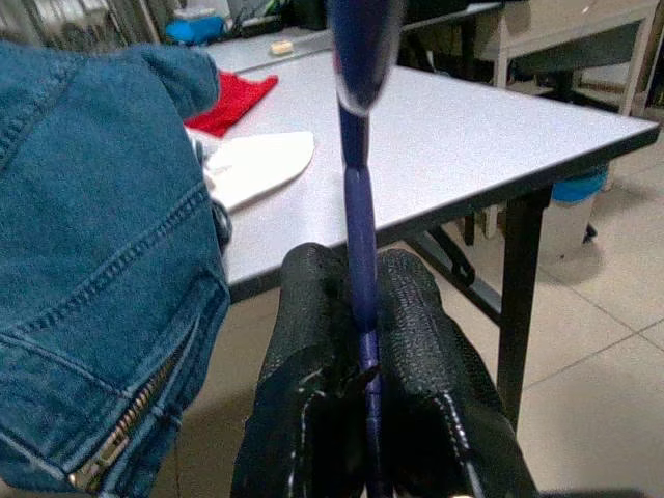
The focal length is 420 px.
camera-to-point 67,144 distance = 22.7 cm
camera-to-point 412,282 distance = 7.5 cm
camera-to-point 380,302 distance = 7.5 cm
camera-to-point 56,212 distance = 20.7 cm
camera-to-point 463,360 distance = 6.1 cm
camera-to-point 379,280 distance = 7.9 cm
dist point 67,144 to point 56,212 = 4.4 cm
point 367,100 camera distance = 6.3 cm
